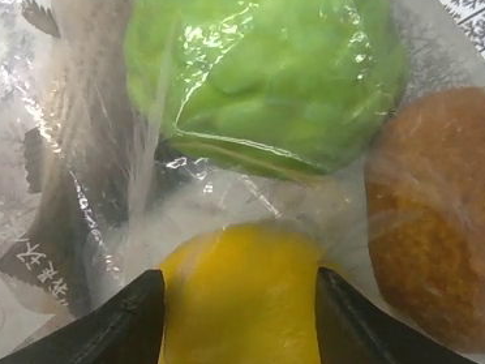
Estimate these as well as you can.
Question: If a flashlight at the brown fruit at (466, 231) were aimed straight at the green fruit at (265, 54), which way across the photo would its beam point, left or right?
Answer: Left

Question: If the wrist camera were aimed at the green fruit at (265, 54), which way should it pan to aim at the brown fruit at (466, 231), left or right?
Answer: Right

